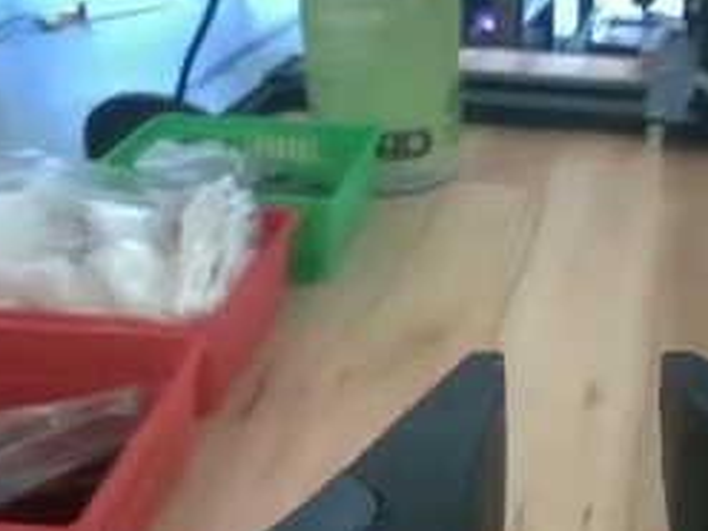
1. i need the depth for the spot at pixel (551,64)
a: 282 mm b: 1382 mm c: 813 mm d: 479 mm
c
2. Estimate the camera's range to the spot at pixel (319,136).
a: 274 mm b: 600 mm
b
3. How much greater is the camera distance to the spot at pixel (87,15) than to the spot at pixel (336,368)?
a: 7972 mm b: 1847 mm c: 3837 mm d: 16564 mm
c
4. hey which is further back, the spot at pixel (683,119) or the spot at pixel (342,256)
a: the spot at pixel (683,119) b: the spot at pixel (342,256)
a
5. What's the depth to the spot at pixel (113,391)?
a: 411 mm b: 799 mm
a
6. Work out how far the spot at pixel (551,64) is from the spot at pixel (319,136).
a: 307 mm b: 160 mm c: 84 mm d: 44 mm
a
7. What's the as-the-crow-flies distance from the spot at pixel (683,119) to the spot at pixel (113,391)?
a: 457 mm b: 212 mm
a
